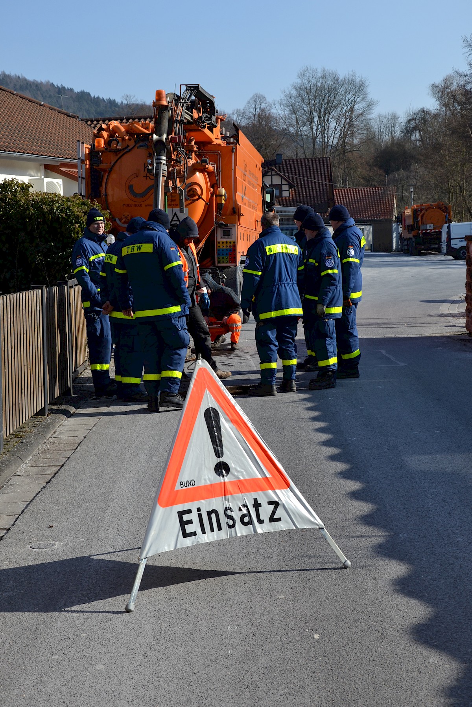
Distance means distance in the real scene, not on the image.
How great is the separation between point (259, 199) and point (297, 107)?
6371cm

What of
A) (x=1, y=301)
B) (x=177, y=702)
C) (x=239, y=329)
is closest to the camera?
(x=177, y=702)

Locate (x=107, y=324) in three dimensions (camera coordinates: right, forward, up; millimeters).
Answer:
(-1497, 9148, 336)

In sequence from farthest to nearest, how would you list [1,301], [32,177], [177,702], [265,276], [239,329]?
[32,177] → [239,329] → [265,276] → [1,301] → [177,702]

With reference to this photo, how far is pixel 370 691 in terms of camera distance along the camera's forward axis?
9.55 ft

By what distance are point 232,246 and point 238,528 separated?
1006cm

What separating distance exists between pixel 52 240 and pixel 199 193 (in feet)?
9.57

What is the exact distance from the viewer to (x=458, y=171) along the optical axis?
5509 cm

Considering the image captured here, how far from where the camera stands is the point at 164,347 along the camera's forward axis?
8.16 m

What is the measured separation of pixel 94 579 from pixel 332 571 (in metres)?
1.22

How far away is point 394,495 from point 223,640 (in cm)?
209

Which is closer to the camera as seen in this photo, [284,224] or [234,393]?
[234,393]

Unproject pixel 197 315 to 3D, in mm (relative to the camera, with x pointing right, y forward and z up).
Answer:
(-448, 9195, 443)

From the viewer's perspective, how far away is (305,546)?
14.4 feet

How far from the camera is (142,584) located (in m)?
4.02

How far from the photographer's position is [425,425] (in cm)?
702

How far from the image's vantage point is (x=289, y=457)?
616 centimetres

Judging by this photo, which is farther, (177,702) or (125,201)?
(125,201)

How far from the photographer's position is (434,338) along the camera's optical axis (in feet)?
42.2

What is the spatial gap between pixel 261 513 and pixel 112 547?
100 centimetres

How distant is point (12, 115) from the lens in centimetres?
2966

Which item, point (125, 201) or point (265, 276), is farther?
point (125, 201)

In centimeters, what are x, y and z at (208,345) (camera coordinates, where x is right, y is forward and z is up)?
(-33, 933, 9)
